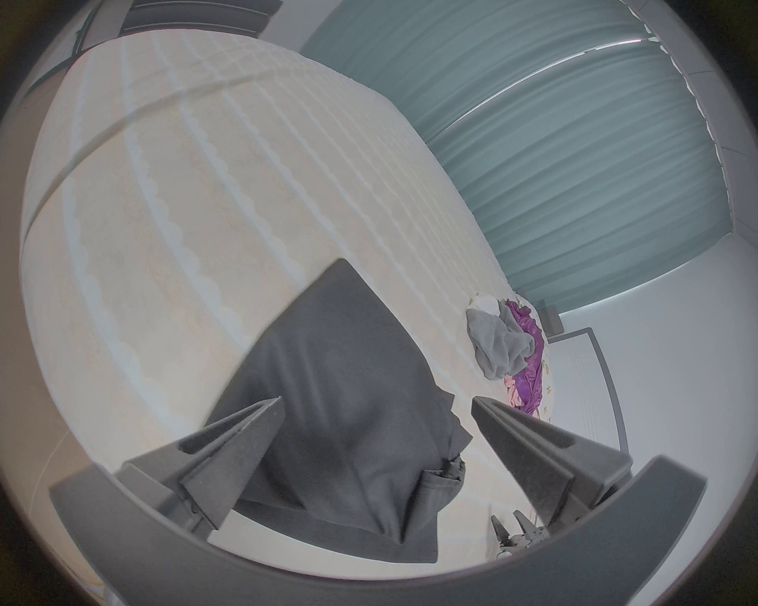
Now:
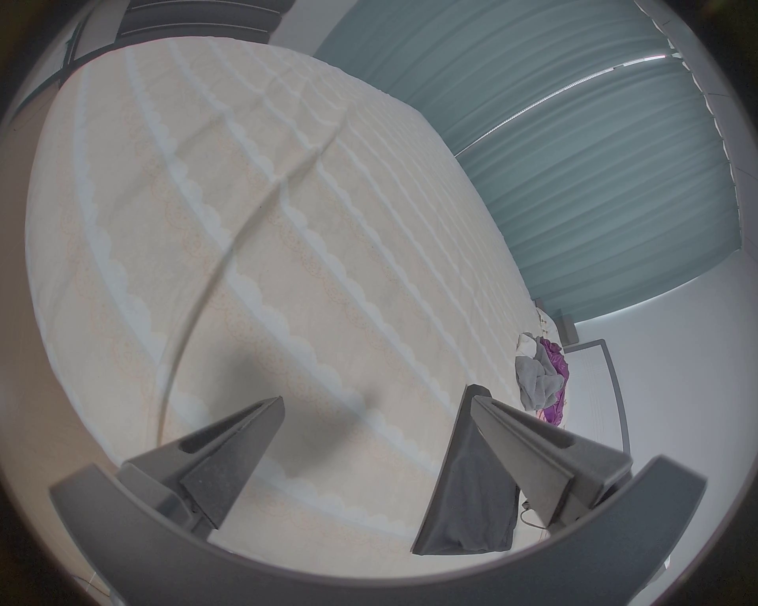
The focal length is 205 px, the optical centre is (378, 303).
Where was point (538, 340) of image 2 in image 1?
[502, 301]
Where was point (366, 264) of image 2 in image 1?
[229, 139]
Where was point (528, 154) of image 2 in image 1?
[501, 137]
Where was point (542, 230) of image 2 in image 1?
[519, 213]
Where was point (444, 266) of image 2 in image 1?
[345, 174]
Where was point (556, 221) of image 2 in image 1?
[533, 204]
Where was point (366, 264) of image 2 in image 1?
[230, 138]
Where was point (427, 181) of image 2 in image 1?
[356, 125]
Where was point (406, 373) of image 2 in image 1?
[231, 215]
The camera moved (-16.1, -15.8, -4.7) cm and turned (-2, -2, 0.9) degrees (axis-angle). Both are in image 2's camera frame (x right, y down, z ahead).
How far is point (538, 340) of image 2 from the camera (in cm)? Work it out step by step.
Same point in image 1: (502, 301)
Lens distortion: too large to triangulate
Depth: about 59.7 cm
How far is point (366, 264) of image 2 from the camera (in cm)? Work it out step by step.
Same point in image 1: (230, 138)
Lens distortion: too large to triangulate
Depth: about 21.4 cm
